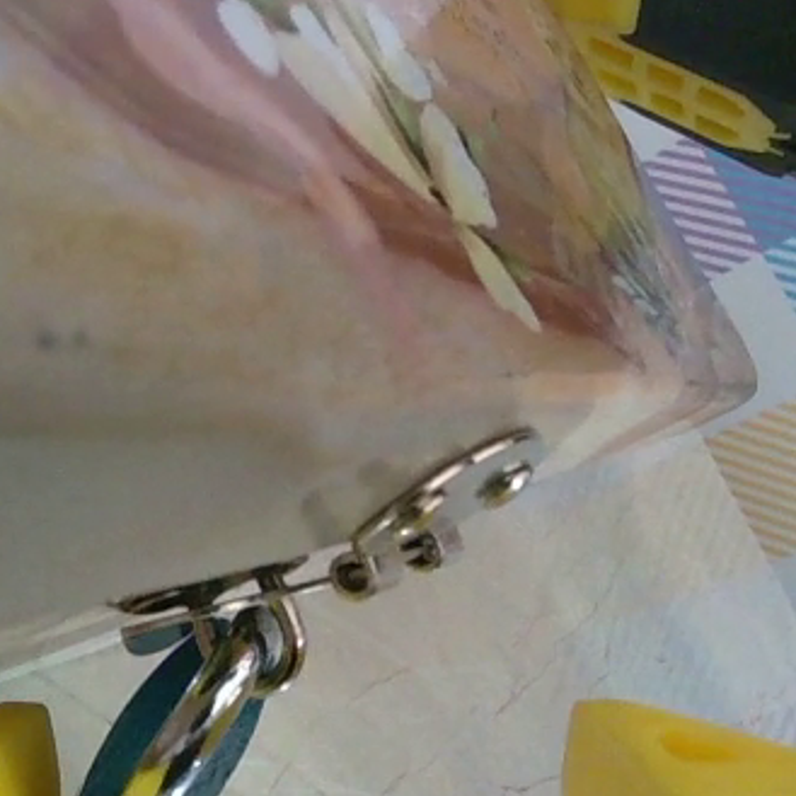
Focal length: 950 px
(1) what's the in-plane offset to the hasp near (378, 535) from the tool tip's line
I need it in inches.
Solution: Right: 0.2 inches and up: 1.0 inches.
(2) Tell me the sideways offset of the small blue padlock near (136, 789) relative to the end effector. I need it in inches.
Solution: Left: 0.6 inches.
